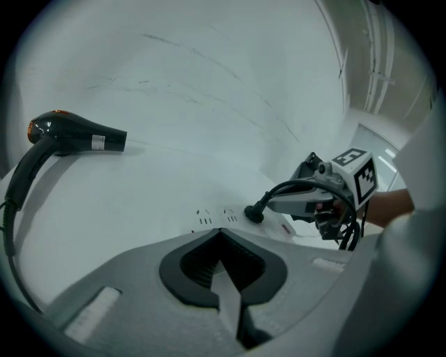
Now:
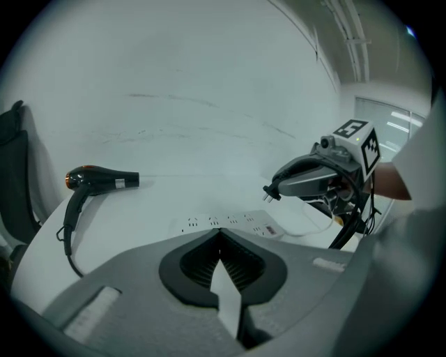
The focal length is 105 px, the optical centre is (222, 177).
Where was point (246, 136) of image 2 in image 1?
[259, 124]
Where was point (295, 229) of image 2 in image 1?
[299, 232]
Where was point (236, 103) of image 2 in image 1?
[261, 86]
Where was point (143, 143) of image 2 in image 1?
[141, 97]
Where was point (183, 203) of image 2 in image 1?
[183, 186]
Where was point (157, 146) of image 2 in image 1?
[158, 105]
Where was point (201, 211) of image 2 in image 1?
[208, 200]
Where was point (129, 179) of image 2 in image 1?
[112, 139]
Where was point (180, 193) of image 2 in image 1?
[178, 171]
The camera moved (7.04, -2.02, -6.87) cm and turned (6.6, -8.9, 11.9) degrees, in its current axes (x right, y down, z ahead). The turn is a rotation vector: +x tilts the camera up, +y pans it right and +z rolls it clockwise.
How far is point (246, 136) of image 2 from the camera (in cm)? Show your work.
Match in image 1: (259, 124)
Lens distortion: too large to triangulate
Depth by eye ≈ 50.7 cm
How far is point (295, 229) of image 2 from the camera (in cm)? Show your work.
Match in image 1: (299, 232)
Lens distortion: too large to triangulate
Depth by eye ≈ 25.2 cm
